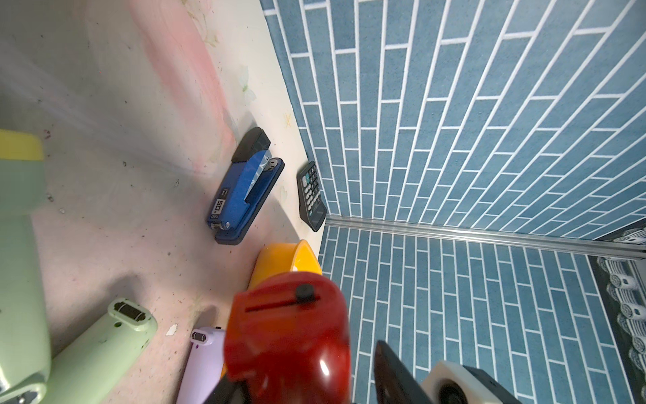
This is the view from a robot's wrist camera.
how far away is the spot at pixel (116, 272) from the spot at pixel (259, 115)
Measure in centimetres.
Just about 25.8 cm.

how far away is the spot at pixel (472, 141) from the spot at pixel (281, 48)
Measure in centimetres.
Just about 40.7 cm.

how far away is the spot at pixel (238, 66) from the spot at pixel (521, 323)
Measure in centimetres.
Just about 87.9 cm.

